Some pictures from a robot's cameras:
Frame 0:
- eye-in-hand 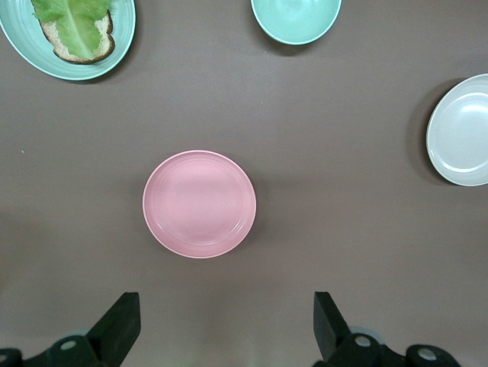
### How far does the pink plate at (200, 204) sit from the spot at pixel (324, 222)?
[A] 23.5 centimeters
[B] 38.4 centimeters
[A]

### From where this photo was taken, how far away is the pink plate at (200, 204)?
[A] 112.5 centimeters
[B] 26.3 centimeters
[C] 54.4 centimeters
[C]

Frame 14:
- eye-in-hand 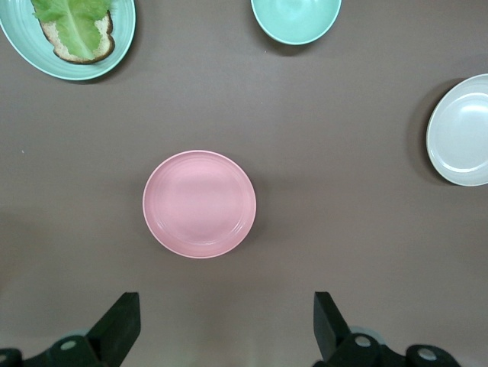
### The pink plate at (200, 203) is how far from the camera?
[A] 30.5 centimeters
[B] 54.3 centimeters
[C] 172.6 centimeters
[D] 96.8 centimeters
[B]

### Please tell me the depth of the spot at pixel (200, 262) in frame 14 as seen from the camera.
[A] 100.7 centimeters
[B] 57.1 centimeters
[B]

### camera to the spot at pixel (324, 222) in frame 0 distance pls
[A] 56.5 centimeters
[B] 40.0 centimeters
[A]

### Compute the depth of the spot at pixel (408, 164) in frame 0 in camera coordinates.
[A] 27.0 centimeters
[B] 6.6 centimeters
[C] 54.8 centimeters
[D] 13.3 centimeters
[C]

